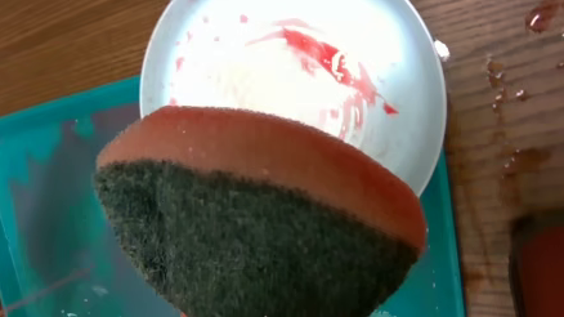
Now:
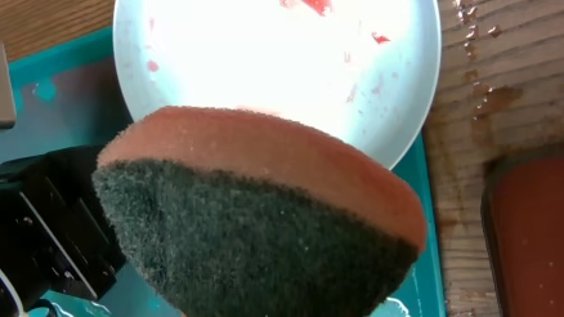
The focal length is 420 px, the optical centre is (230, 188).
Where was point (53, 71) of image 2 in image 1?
[93, 109]
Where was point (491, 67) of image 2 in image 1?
[518, 129]
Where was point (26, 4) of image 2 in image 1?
[73, 46]
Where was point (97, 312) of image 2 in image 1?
out of view
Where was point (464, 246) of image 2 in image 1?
[490, 302]
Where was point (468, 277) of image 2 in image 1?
out of view
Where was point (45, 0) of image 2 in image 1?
[91, 44]
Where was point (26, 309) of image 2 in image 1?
moved
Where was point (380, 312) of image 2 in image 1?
out of view
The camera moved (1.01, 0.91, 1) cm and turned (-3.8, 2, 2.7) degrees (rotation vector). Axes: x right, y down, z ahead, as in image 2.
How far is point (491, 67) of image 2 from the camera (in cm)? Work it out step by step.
In image 1: (518, 129)
Lens distortion: small
With the camera's turn undone = (518, 129) rotated by (3.8, -2, -2.7) degrees = (497, 89)
Disparity in y = 89 − 67 = 22 px
Pixels from centre = 89 − 188 = -99 px
Depth = (focal length × move down − pixels from centre × move ahead) / disparity = (420 × 0.91 − (-99) × 1) / 22 = (382.2 − (-99)) / 22 = 481.2 / 22 = 21.9 cm
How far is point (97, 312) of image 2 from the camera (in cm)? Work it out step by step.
In image 1: out of view, so can't triangulate
Depth by eye ≈ 38.0 cm
